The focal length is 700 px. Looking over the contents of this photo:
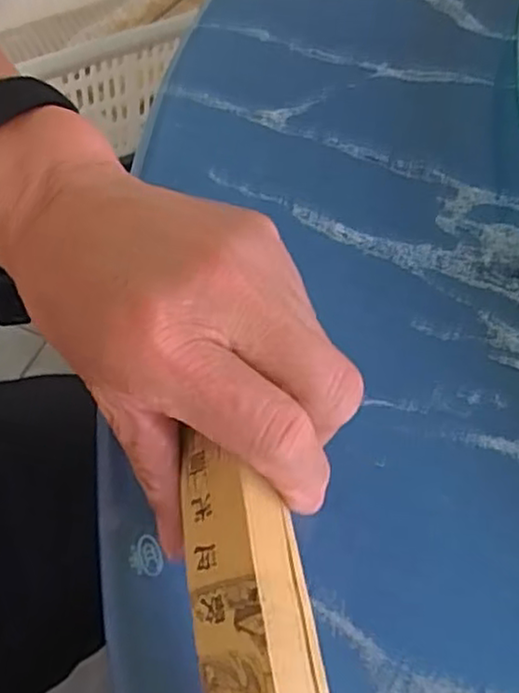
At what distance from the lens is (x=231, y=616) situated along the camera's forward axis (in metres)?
0.21

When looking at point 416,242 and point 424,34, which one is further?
point 424,34

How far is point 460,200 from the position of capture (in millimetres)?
355

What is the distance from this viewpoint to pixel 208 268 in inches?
8.10

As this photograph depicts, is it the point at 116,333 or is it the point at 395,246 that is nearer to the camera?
the point at 116,333

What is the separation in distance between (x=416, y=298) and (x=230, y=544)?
15.6 centimetres

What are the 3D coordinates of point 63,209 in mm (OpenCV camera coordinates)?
(-69, -48, 235)

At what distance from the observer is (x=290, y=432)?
0.657 ft

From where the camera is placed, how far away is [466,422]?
0.29m

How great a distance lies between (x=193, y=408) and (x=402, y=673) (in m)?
0.12

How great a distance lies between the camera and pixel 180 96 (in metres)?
0.39

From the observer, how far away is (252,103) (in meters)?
0.39

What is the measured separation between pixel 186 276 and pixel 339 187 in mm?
173

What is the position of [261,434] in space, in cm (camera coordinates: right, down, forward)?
(0.0, 2.4, 19.7)

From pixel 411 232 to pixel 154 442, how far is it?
0.17 meters

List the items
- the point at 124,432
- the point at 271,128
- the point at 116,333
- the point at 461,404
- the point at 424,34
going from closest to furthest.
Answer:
1. the point at 116,333
2. the point at 124,432
3. the point at 461,404
4. the point at 271,128
5. the point at 424,34

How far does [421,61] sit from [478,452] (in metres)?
0.24

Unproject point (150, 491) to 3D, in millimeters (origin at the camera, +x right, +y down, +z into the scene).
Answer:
(-37, 48, 238)

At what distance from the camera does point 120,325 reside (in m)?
0.20

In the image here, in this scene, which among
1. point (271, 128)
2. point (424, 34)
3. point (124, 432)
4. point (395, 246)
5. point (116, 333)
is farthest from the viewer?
point (424, 34)

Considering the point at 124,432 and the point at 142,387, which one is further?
the point at 124,432

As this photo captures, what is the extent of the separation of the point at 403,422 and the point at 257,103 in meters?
0.20

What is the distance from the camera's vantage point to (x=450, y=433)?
290 mm
